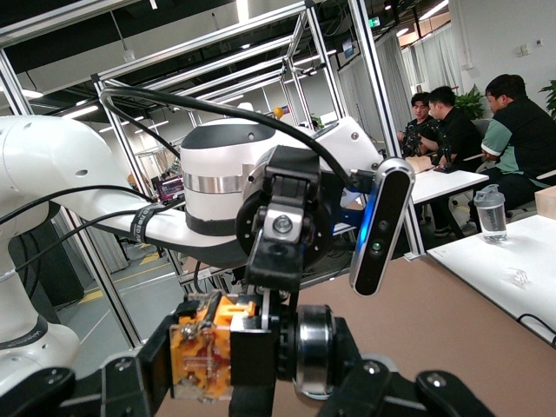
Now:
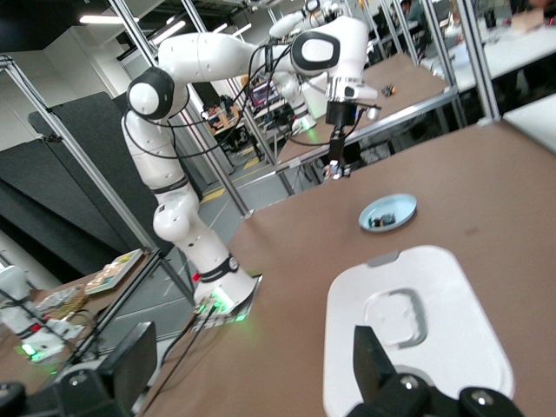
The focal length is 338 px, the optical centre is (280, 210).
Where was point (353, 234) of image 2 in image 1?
[285, 400]
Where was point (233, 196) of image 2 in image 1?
[122, 321]
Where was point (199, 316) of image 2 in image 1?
out of view
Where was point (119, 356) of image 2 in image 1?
on the gripper
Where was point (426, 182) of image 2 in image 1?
[367, 326]
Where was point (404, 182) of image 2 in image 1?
hidden
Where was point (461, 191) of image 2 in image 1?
[411, 345]
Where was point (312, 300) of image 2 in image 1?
out of view
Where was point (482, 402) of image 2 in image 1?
on the gripper
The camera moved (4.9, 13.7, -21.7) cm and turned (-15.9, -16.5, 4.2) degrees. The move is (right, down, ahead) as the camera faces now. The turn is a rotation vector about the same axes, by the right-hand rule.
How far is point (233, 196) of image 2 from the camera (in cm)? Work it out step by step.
In image 1: (122, 321)
Lens distortion: small
With the camera's turn undone = (122, 321) rotated by (15.9, 16.5, -4.2) degrees = (238, 225)
Parallax in y = 225 - 196 = 29 px
Pixels from centre = 225 - 210 = 15 px
Depth = (focal length × move down - pixels from centre × move ahead) / parallax = (338 × 13.7 - 15 × (-21.7)) / 29 = (4630.6 - (-325.5)) / 29 = 4956.1 / 29 = 170.9 cm
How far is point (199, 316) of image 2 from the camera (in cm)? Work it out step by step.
In image 1: out of view, so can't triangulate
Depth ≈ 105.7 cm
